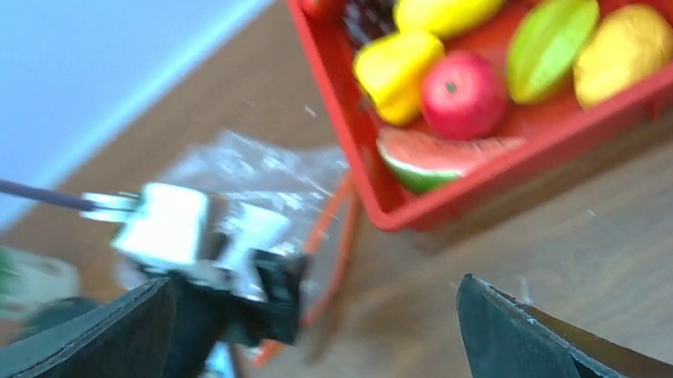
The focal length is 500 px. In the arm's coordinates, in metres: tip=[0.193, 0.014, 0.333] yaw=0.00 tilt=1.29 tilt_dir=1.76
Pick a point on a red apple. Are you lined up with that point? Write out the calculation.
Red apple: at (464, 92)
Where the gripper would land if lowered straight down: (531, 368)
Offset right in the picture ≈ -0.007 m
Offset up in the picture ≈ 0.221 m
Picture right, in the arm's axes = (cos(yaw), sin(yaw)) = (cos(0.00), sin(0.00)) = (1.000, 0.000)
Picture up, in the arm's axes = (-sin(yaw), cos(yaw)) = (0.000, 1.000)
Move = offset right × picture right + offset up × picture up = -0.007 × (1.000, 0.000) + 0.221 × (0.000, 1.000) = (-0.007, 0.221) m
New position = tip + move = (0.193, 0.014) + (-0.007, 0.221) = (0.186, 0.235) m
Length of the move = √((-0.007)² + 0.221²) = 0.221 m
Lined up (within 0.02 m)? 0.221 ≥ 0.02, so no
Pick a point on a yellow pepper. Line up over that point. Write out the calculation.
Yellow pepper: at (391, 64)
Where the gripper would land if lowered straight down: (531, 368)
Offset right in the picture ≈ -0.070 m
Offset up in the picture ≈ 0.275 m
Picture right, in the arm's axes = (cos(yaw), sin(yaw)) = (cos(0.00), sin(0.00)) = (1.000, 0.000)
Picture up, in the arm's axes = (-sin(yaw), cos(yaw)) = (0.000, 1.000)
Move = offset right × picture right + offset up × picture up = -0.070 × (1.000, 0.000) + 0.275 × (0.000, 1.000) = (-0.070, 0.275) m
New position = tip + move = (0.193, 0.014) + (-0.070, 0.275) = (0.123, 0.289) m
Length of the move = √((-0.070)² + 0.275²) = 0.284 m
Lined up before moving (within 0.02 m)? 0.284 ≥ 0.02, so no
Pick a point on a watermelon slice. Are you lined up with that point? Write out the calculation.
Watermelon slice: at (425, 161)
Where the gripper would land if lowered straight down: (531, 368)
Offset right in the picture ≈ -0.057 m
Offset up in the picture ≈ 0.183 m
Picture right, in the arm's axes = (cos(yaw), sin(yaw)) = (cos(0.00), sin(0.00)) = (1.000, 0.000)
Picture up, in the arm's axes = (-sin(yaw), cos(yaw)) = (0.000, 1.000)
Move = offset right × picture right + offset up × picture up = -0.057 × (1.000, 0.000) + 0.183 × (0.000, 1.000) = (-0.057, 0.183) m
New position = tip + move = (0.193, 0.014) + (-0.057, 0.183) = (0.136, 0.197) m
Length of the move = √((-0.057)² + 0.183²) = 0.192 m
Lined up (within 0.02 m)? 0.192 ≥ 0.02, so no
